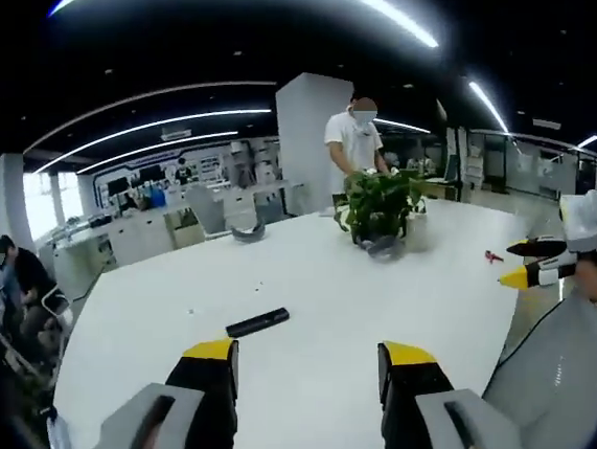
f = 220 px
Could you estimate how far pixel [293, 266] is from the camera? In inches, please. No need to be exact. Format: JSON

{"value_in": 29}

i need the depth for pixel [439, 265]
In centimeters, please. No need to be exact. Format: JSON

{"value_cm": 60}

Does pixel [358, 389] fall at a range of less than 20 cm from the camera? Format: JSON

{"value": false}

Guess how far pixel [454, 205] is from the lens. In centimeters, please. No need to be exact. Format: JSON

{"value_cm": 129}

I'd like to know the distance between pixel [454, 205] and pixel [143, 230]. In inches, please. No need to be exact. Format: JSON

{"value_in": 120}

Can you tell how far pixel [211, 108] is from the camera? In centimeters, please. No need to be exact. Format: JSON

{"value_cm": 364}

